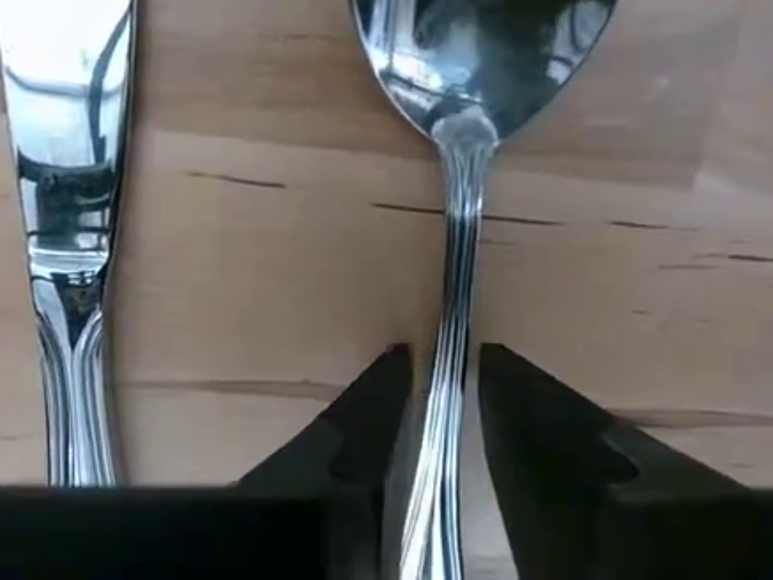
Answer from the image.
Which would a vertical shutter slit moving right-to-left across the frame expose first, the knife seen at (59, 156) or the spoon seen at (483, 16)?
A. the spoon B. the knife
A
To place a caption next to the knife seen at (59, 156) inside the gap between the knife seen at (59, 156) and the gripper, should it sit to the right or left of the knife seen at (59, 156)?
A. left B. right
B
